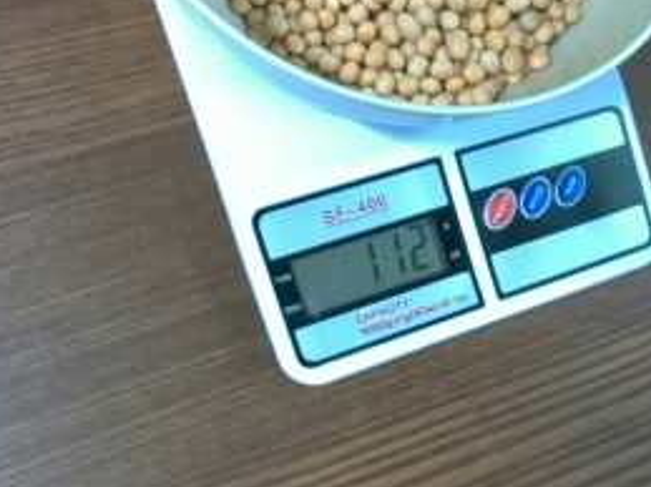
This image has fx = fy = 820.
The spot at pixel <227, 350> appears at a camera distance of 29 cm.
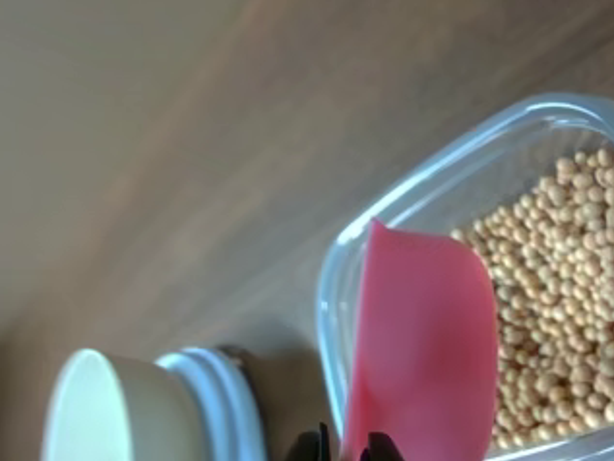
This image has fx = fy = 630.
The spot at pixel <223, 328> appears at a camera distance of 50 cm.
